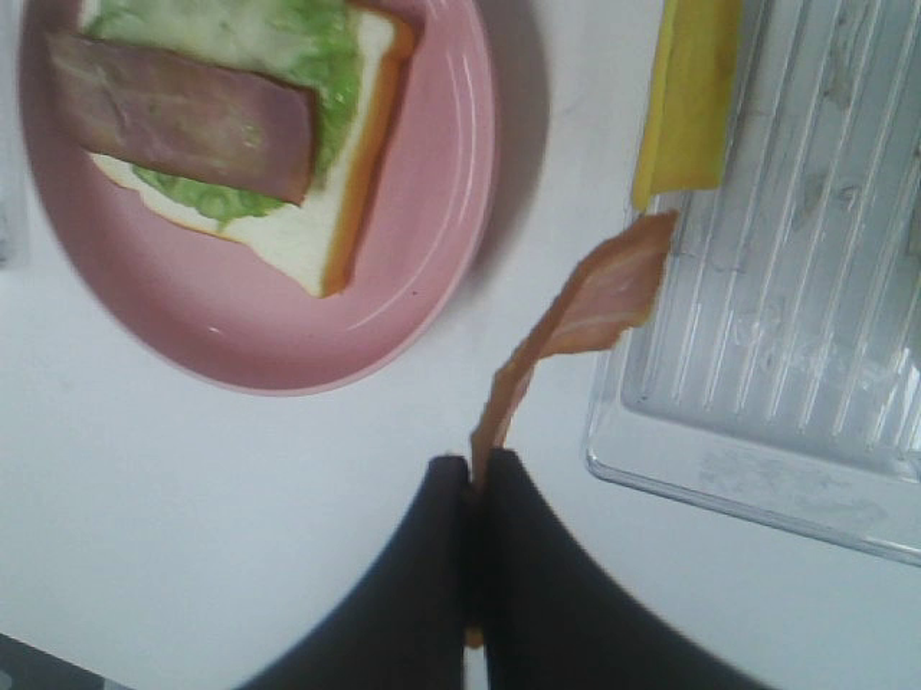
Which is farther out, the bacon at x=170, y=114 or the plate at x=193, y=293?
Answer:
The plate is the more distant one.
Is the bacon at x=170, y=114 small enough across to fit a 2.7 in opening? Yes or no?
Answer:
Yes
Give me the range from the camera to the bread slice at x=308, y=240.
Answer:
Depth: 280 mm.
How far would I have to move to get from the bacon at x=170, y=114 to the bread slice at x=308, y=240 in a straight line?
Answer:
It's about 68 mm.
